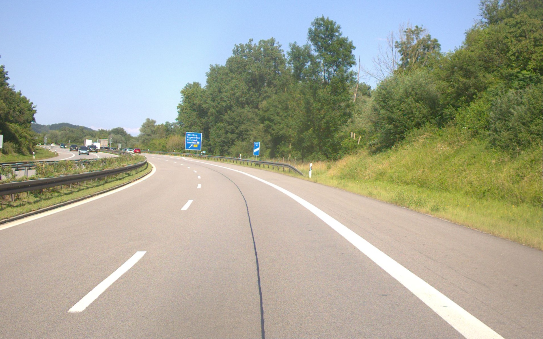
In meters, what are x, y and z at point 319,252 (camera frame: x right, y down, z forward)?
(0.77, 1.33, 14.95)

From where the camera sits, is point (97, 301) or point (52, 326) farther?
point (97, 301)

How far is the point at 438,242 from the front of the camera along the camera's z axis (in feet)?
54.5

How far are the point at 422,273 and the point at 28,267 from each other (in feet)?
17.5

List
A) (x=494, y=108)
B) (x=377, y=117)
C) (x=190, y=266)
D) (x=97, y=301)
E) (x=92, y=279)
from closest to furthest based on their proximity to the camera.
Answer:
(x=97, y=301) < (x=92, y=279) < (x=190, y=266) < (x=494, y=108) < (x=377, y=117)

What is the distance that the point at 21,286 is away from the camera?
11.3 m

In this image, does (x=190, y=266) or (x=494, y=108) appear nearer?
(x=190, y=266)

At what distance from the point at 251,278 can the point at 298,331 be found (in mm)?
3610

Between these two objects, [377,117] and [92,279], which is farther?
[377,117]

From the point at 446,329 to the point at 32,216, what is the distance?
17.0 m

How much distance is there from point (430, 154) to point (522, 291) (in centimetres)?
4187

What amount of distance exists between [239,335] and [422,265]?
18.5 ft

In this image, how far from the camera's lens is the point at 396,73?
2494 inches

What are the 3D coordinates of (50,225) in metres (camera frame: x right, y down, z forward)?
(-4.72, 1.27, 20.83)

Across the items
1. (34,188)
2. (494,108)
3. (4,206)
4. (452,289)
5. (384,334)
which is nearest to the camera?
(384,334)

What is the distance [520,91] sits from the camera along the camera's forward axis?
39.4 m

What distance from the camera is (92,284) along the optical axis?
11.5 metres

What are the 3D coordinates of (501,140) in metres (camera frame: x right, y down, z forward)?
(10.15, -1.10, 42.40)

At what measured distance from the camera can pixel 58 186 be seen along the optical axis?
3227 centimetres

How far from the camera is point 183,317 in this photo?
9105 millimetres

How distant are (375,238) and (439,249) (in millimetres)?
2434

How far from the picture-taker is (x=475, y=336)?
8.15 metres

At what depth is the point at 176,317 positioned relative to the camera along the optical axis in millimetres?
9090
